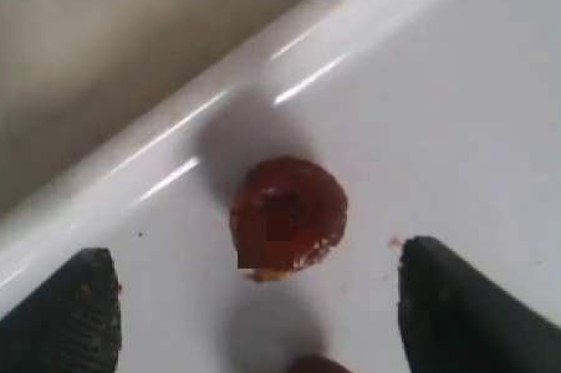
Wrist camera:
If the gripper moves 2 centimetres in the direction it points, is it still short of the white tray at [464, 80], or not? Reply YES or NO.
YES
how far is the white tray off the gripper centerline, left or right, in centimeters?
5.1 centimetres right
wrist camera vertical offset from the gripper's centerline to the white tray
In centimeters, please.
3.0 centimetres up
